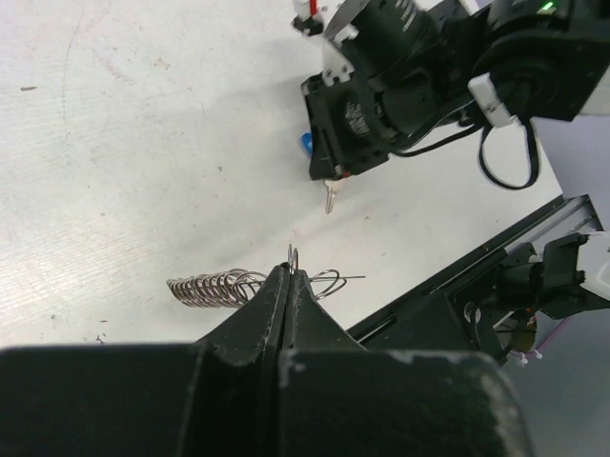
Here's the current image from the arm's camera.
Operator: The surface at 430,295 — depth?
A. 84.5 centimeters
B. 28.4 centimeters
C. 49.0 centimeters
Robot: C.
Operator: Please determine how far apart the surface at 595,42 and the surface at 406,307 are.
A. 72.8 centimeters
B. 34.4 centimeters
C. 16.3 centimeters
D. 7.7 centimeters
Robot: B.
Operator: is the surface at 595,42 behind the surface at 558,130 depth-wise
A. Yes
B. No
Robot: B.
